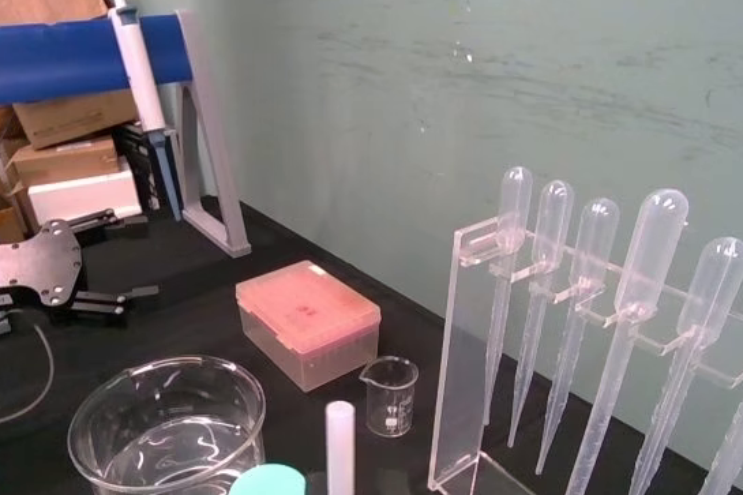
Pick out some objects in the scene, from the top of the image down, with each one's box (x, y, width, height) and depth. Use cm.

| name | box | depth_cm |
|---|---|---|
| cardboard box | [5, 136, 114, 52] | 163.1 |
| cardboard box | [27, 158, 115, 67] | 165.3 |
| plastic transfer pipette | [484, 166, 48, 259] | 24.8 |
| plastic transfer pipette | [507, 180, 67, 267] | 22.9 |
| plastic transfer pipette | [536, 198, 83, 277] | 21.0 |
| pink plastic box | [236, 260, 144, 131] | 44.4 |
| clear glass beaker | [360, 356, 59, 82] | 41.5 |

